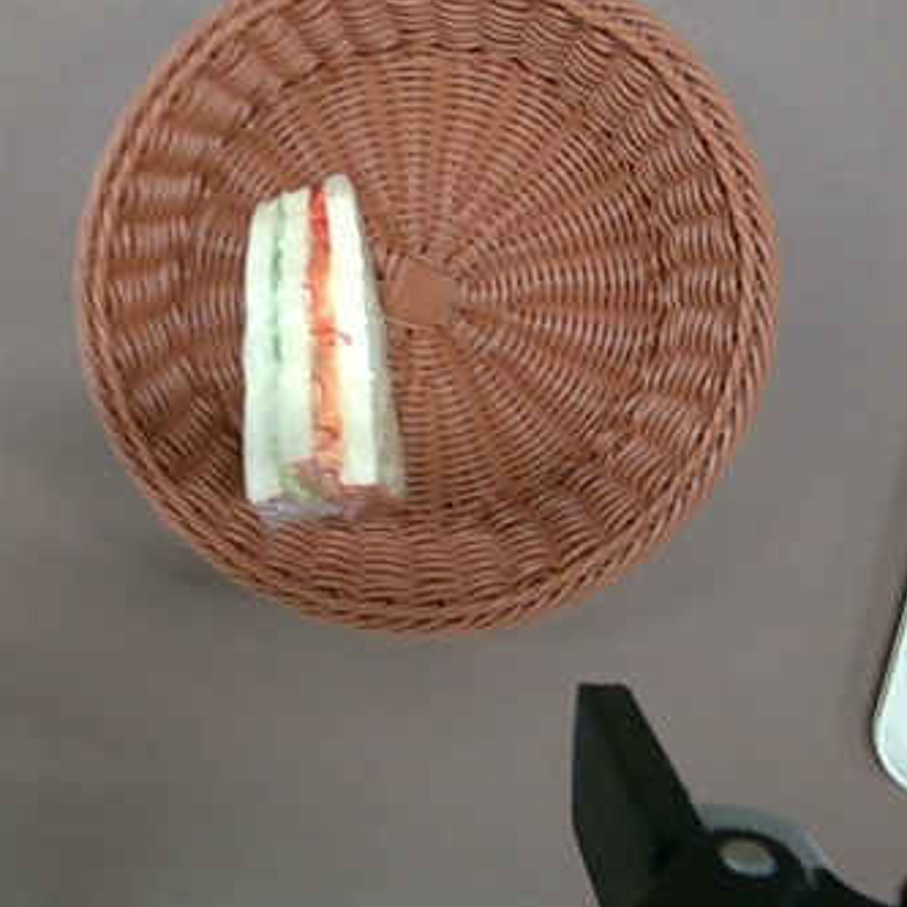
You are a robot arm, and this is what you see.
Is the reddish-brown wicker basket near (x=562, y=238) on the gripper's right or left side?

right

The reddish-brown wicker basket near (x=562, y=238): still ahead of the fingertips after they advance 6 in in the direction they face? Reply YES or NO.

YES

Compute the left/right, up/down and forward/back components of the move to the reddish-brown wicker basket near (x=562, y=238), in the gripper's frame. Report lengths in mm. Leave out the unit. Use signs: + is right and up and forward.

[109, 54, 322]

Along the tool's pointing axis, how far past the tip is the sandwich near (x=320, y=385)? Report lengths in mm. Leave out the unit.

238

